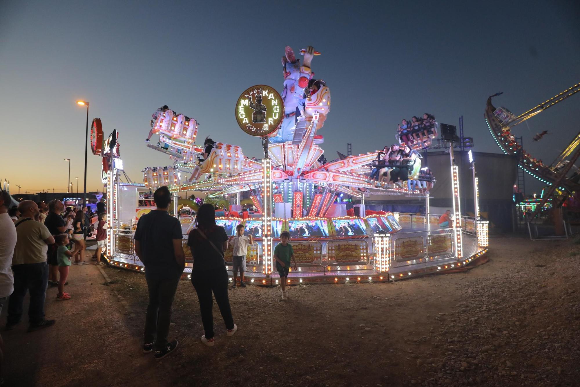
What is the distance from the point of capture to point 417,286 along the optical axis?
714 centimetres

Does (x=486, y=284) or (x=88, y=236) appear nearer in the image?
(x=486, y=284)

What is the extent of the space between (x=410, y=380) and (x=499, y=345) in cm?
166

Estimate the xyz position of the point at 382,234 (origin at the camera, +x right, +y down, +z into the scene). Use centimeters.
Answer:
(249, 109, 792)

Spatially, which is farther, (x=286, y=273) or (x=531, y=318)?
(x=286, y=273)

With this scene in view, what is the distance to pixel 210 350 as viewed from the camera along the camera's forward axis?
12.5 ft

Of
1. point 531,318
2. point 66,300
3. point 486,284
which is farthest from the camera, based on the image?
point 486,284

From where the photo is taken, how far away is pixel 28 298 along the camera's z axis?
6.27 meters

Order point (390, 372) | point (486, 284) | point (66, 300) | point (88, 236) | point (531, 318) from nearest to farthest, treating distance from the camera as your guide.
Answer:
point (390, 372), point (531, 318), point (66, 300), point (486, 284), point (88, 236)

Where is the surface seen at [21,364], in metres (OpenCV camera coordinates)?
(-3.20, 2.03, 3.51)

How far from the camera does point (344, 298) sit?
6.30 meters

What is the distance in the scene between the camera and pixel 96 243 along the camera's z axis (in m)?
12.0

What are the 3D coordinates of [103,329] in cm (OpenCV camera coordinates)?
(-291, 212, 460)

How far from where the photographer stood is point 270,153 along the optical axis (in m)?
12.5

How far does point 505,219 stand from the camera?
21719 millimetres

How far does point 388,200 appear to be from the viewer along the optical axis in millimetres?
31703

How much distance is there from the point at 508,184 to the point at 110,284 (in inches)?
1031

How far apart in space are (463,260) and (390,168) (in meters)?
3.80

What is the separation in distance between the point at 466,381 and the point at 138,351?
3923 mm

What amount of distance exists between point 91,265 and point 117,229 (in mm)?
1417

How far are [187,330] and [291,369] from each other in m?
1.90

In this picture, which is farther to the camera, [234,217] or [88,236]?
[88,236]

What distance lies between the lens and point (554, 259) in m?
9.54
